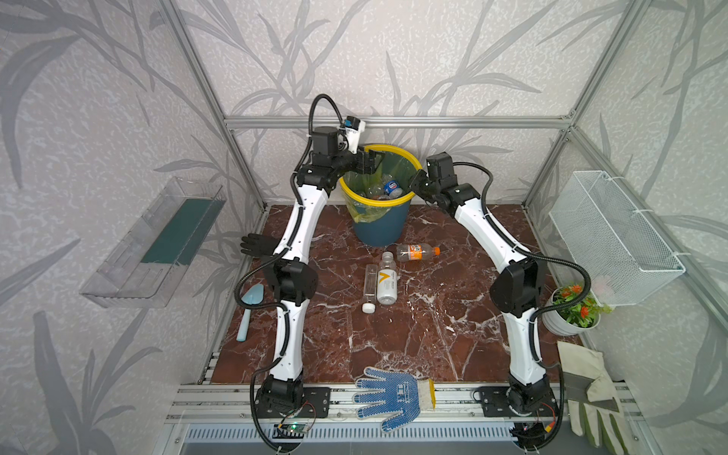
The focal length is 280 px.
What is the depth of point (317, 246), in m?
1.10
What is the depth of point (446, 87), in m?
0.91
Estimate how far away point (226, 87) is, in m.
0.89
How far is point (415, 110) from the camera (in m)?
0.97
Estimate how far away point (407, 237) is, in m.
1.12
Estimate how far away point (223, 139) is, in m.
0.99
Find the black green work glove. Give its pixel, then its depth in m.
(257, 245), 1.082 m
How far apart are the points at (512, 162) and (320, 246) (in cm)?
84.2
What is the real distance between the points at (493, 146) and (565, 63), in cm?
32.4
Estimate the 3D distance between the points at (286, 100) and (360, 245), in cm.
57.2
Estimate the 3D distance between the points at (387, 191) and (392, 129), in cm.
23.1
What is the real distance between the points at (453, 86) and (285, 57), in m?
0.53
